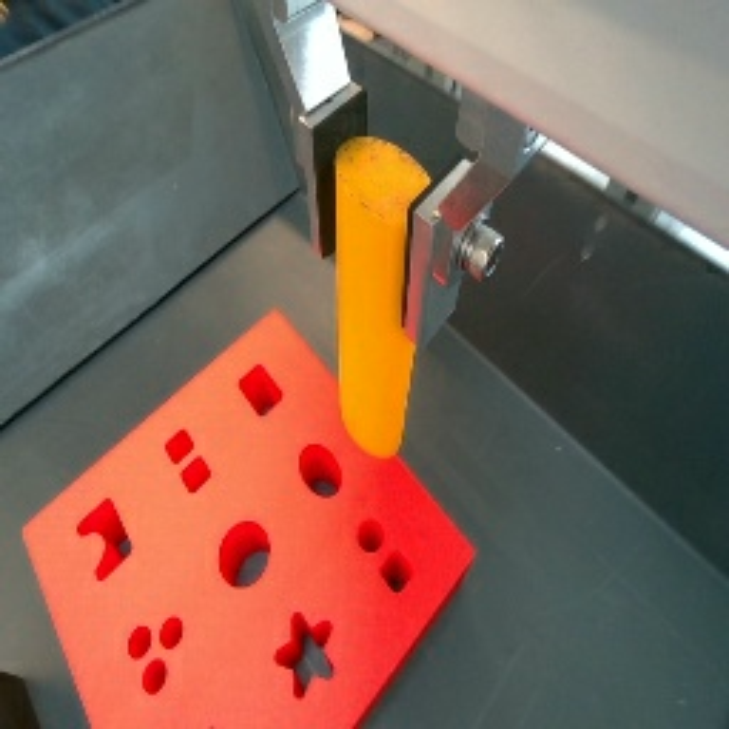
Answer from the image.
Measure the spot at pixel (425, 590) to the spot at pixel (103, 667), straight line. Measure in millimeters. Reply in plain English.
I'd say 206 mm.

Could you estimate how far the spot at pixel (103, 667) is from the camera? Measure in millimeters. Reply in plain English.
It's roughly 274 mm from the lens.

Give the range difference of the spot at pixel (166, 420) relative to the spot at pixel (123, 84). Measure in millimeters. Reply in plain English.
Roughly -99 mm.

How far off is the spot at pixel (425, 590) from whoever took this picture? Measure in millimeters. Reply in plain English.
It's 293 mm away.

